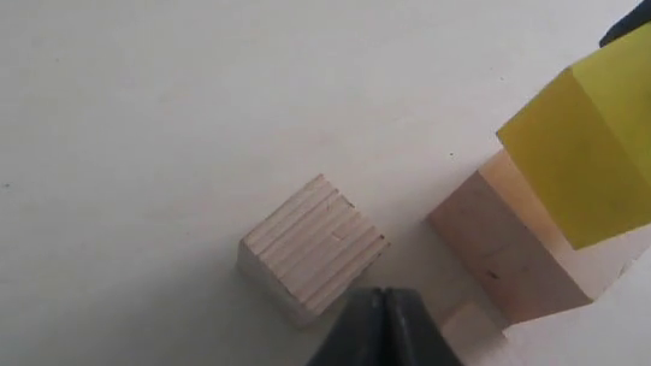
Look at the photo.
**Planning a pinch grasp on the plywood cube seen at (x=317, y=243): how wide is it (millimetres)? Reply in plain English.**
The width of the plywood cube seen at (x=317, y=243) is 55 millimetres.

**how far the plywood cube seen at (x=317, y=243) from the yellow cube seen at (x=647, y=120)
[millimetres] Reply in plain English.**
The actual distance between the plywood cube seen at (x=317, y=243) and the yellow cube seen at (x=647, y=120) is close to 145 millimetres.

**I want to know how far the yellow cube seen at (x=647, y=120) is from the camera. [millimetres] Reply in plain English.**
The distance from the camera to the yellow cube seen at (x=647, y=120) comes out to 207 millimetres.

